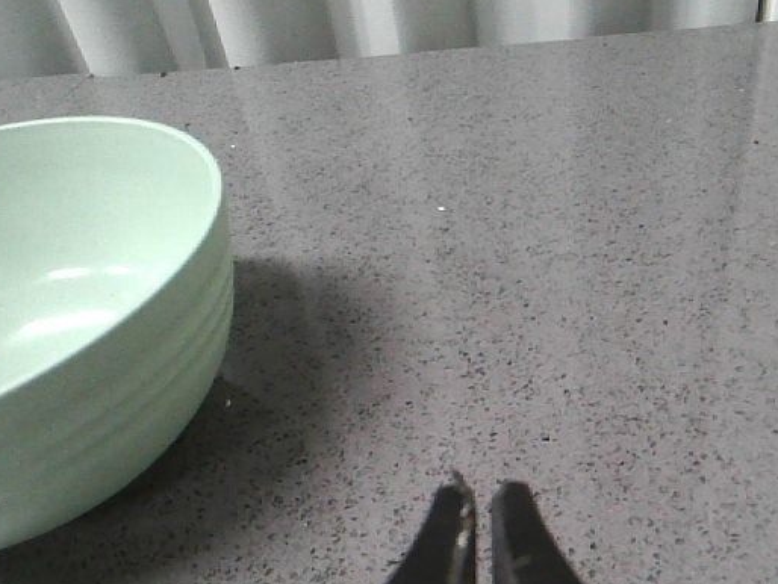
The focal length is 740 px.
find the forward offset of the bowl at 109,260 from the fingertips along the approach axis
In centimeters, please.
Approximately 23.4 cm
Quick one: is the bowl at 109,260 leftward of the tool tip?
Yes
